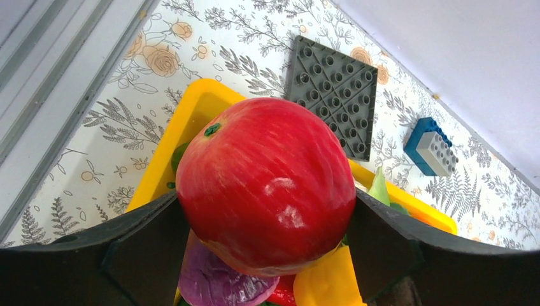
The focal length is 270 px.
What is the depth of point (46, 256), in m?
0.052
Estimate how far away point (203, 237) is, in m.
0.111
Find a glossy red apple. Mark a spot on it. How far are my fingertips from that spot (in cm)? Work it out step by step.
Where the fingertips would meet: pixel (267, 190), depth ≈ 14.9 cm
Glossy red apple: pixel (265, 183), depth ≈ 9.7 cm
Ahead = object depth - fingertip depth = 9.7 - 14.9 = -5.2 cm
Right of the fingertips ≈ 0.0 cm
Down from the fingertips ≈ -0.9 cm
Straight-line distance = √(ahead² + right² + down²) = √((-5.2)² + 0.0² + (-0.9)²) = 5.3 cm
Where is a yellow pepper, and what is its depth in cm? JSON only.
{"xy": [325, 287], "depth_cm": 17.1}
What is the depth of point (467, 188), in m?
0.472
